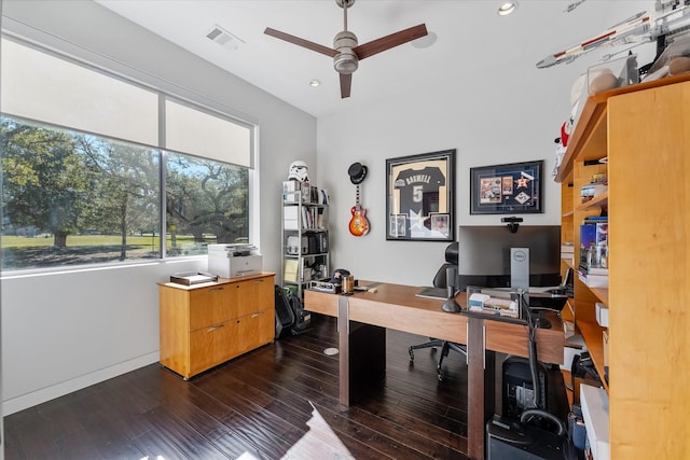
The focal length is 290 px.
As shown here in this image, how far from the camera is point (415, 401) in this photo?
2.20m

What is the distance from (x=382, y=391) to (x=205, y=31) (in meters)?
3.49

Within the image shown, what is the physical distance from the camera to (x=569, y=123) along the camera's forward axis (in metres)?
1.74

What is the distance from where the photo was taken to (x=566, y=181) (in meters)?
2.54

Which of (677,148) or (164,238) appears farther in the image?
(164,238)

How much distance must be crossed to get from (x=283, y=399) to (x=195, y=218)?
6.87ft

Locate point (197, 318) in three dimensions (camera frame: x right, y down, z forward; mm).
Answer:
(-1284, 771, 2547)

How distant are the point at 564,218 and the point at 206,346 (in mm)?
3429

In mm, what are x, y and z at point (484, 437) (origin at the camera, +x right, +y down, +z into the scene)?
(805, 1199, 1683)

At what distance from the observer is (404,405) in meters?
2.15

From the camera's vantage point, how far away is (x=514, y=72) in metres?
3.13

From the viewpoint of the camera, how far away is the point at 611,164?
3.11ft

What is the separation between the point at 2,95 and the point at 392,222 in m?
3.66

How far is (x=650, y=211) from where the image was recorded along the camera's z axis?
916mm

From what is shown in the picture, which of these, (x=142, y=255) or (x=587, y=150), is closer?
(x=587, y=150)

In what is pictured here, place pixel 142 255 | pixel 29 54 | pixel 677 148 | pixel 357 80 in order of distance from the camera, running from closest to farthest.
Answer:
pixel 677 148 → pixel 29 54 → pixel 142 255 → pixel 357 80

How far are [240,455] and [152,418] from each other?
2.54 ft

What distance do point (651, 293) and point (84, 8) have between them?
152 inches

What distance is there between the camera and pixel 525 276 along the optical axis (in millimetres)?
1695

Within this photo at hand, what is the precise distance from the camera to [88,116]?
7.83 ft

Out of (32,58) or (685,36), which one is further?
(32,58)

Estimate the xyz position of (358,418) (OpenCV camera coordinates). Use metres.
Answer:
(0.09, 1.30, 2.01)

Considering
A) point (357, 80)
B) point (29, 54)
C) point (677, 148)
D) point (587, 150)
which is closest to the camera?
point (677, 148)
